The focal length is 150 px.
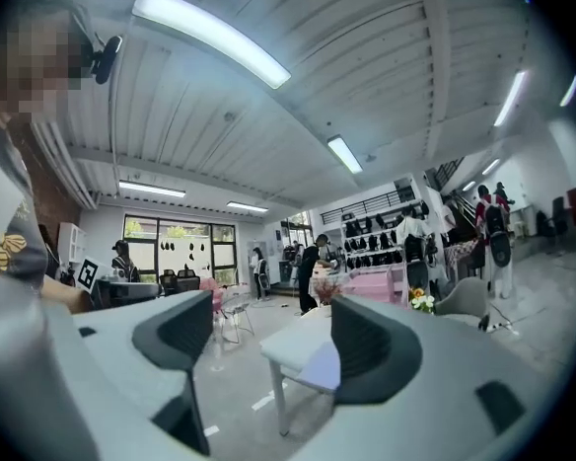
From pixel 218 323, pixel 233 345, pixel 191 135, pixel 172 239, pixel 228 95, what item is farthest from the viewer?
pixel 172 239

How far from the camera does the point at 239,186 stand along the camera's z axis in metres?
3.094

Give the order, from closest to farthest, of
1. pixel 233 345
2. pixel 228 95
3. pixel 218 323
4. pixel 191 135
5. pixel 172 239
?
pixel 228 95
pixel 191 135
pixel 233 345
pixel 218 323
pixel 172 239

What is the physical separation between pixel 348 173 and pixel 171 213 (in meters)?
4.721

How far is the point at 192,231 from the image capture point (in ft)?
13.411

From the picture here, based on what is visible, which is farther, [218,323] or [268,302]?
[268,302]

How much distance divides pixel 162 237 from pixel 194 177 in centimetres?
242.7

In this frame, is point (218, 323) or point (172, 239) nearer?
point (218, 323)

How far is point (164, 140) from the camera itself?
4.626 ft

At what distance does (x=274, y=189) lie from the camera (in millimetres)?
3569

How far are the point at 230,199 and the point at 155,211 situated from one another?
2199 millimetres

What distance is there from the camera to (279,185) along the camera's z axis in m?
3.418

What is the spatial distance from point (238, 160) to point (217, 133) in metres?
0.662

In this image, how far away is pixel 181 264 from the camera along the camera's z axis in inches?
143.77

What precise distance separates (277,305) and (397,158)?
4522mm

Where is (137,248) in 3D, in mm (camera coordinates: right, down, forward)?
(-3937, 528, 2803)

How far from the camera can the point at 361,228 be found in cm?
328.9

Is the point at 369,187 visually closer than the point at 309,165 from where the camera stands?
No

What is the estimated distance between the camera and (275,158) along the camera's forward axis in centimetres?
240.0

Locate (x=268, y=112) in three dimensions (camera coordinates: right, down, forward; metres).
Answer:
(-0.197, -1.405, 1.467)

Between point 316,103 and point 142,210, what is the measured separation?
15.147 ft

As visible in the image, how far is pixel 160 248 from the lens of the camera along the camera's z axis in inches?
127.88

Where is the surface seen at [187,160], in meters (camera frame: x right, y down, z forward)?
(-1.596, -1.133, 1.942)
